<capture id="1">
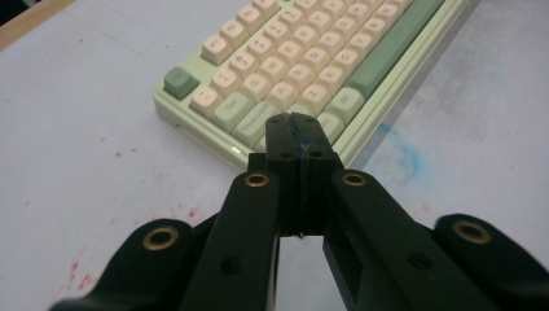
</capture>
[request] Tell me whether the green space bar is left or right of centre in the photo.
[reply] right
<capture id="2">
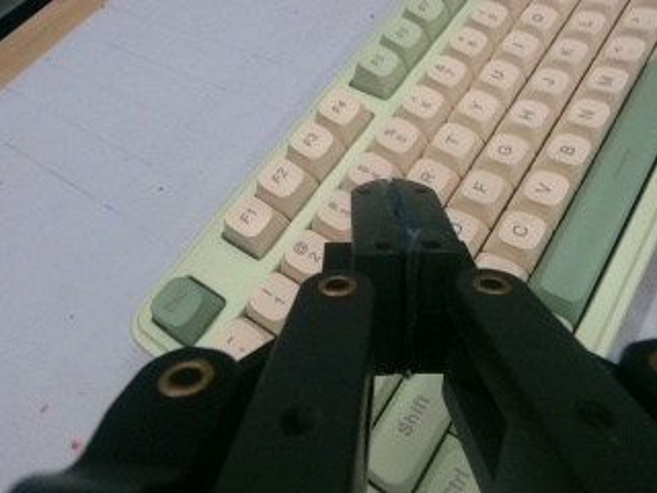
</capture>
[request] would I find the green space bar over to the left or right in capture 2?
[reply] right
